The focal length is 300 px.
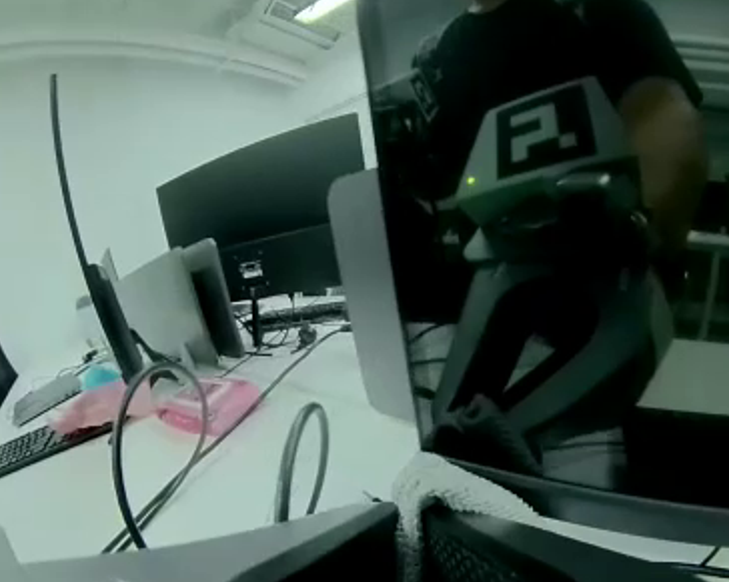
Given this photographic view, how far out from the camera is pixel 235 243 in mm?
780

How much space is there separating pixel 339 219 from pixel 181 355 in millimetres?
632

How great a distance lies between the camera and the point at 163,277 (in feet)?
2.031

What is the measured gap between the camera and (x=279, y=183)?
2.316 ft

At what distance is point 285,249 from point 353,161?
0.819 ft

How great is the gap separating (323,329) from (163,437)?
0.413 meters

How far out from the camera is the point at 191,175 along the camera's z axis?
2.537ft

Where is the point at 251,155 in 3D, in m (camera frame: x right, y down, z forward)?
(-0.268, -0.324, 0.708)

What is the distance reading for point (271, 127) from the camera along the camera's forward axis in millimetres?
3257

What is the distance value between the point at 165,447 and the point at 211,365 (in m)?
0.248

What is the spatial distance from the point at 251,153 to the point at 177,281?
34.2 centimetres

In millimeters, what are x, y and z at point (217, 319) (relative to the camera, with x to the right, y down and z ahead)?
(-300, 48, 602)

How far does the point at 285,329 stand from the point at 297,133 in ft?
1.541

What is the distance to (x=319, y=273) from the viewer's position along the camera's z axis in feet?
2.383

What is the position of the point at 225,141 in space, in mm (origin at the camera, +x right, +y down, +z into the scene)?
(-1359, -1481, 2857)

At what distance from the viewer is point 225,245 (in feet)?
2.594

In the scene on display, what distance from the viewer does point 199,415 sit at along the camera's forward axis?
0.376 metres

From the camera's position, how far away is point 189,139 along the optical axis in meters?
2.574
